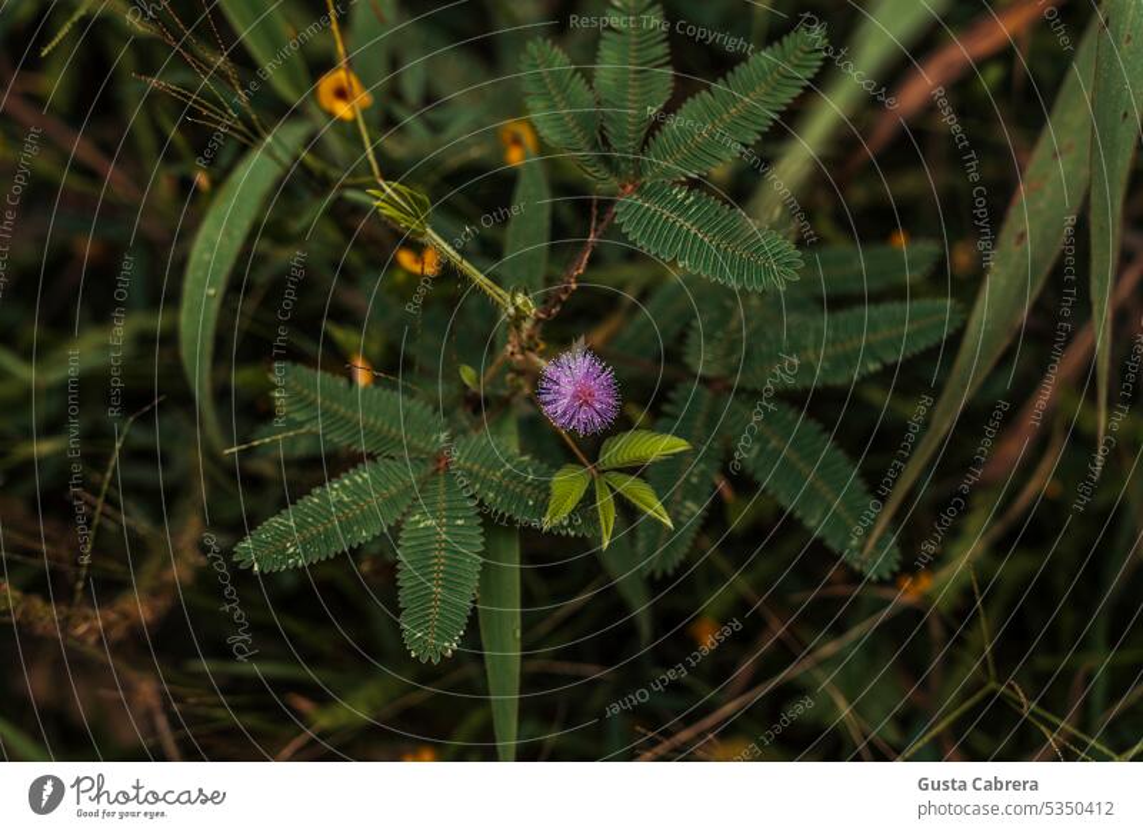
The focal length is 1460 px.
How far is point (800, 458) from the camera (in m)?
0.380
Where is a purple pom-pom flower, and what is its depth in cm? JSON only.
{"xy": [579, 392], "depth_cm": 33.5}
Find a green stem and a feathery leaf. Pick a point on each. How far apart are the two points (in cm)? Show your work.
Green stem: pixel (469, 269), depth ≈ 33.3 cm
Feathery leaf: pixel (437, 568), depth ≈ 34.3 cm
Offset across the image ≈ 7.0 cm
Depth offset = 34.3 - 33.3 = 1.0 cm
Straight-line distance = sqrt(offset across the image^2 + depth offset^2) = sqrt(7.0^2 + 1.0^2) = 7.1 cm
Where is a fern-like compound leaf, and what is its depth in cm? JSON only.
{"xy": [682, 479], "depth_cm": 37.6}
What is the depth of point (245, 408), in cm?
45.6
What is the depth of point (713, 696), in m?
0.444
